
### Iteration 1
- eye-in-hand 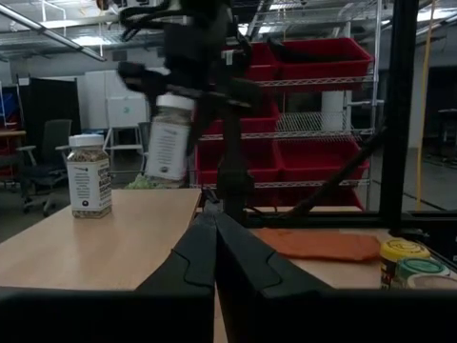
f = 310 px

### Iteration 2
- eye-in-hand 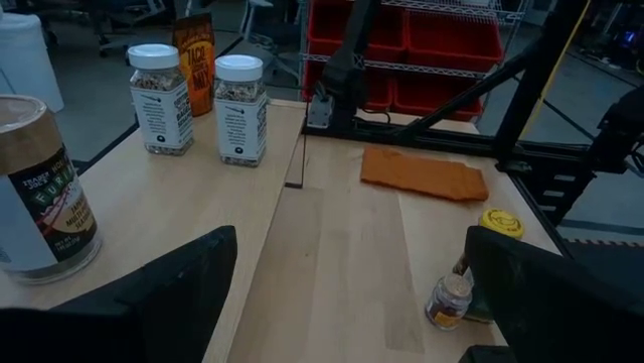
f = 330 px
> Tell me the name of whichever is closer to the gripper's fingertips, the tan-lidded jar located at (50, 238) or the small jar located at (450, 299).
the tan-lidded jar
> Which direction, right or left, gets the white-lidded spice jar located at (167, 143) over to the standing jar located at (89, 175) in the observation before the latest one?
left
